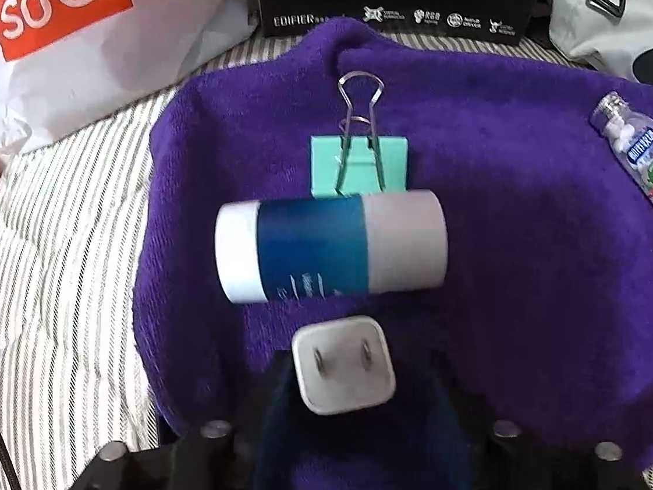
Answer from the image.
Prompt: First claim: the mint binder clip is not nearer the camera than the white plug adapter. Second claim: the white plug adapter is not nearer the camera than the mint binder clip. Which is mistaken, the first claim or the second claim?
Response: the second claim

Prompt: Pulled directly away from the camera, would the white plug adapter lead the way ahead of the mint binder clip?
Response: no

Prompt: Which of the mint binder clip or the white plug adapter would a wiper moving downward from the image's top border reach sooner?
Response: the mint binder clip

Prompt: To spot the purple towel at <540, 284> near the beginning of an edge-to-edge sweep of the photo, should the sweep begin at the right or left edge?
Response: right

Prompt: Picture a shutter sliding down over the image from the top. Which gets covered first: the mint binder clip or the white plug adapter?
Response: the mint binder clip

